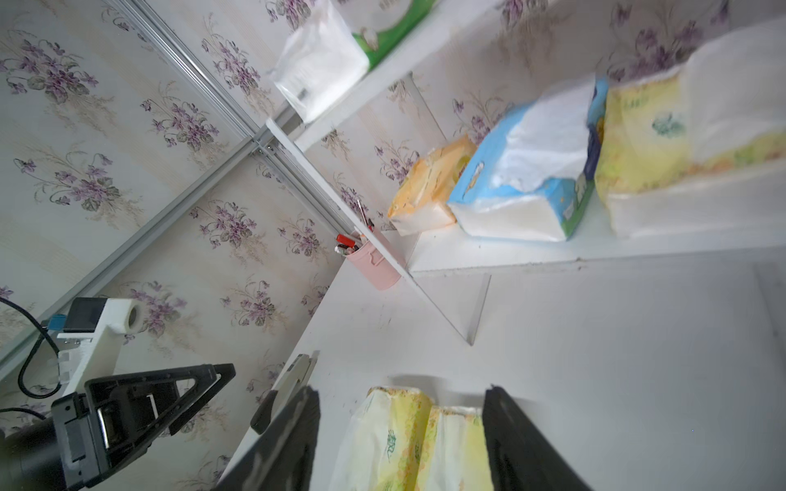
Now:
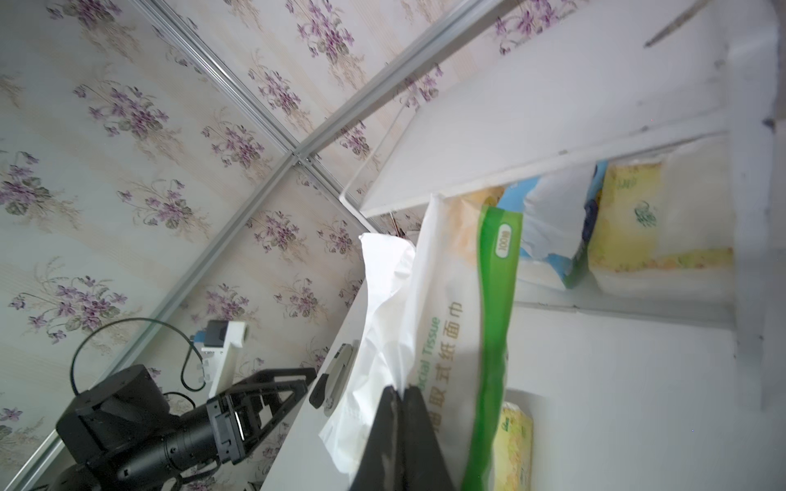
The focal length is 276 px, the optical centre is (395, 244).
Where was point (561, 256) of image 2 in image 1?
[562, 178]
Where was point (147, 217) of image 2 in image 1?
[56, 193]
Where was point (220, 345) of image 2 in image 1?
[89, 330]
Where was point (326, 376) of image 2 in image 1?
[274, 392]
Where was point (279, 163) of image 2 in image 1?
[235, 149]
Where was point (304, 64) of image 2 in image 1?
[263, 31]
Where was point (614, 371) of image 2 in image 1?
[622, 363]
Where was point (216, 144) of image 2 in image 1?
[158, 120]
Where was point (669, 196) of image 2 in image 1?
[698, 97]
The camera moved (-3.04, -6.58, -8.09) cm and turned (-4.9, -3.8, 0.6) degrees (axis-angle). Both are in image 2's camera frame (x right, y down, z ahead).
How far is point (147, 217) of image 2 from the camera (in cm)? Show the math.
Same point in image 1: (56, 193)
Lens distortion: small
With the camera's turn undone = (56, 193) rotated by (4.9, 3.8, -0.6) degrees = (92, 176)
Disparity in x = 92 - 147 = -55 px
Pixels from centre = 92 - 395 = -303 px
Depth = (focal length * move right - pixels from centre * move ahead) / disparity = (276 * (-3.04) - (-303) * (-8.09)) / (-55) = (-839.04 - 2451.27) / (-55) = -3290.31 / (-55) = 59.8 cm
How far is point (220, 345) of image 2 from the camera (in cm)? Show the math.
Same point in image 1: (89, 330)
Lens distortion: small
With the camera's turn undone = (89, 330) rotated by (4.9, 3.8, -0.6) degrees = (134, 303)
Disparity in x = 134 - 220 = -86 px
Pixels from centre = 134 - 395 = -261 px
Depth = (focal length * move right - pixels from centre * move ahead) / disparity = (276 * (-3.04) - (-261) * (-8.09)) / (-86) = (-839.04 - 2111.49) / (-86) = -2950.53 / (-86) = 34.3 cm
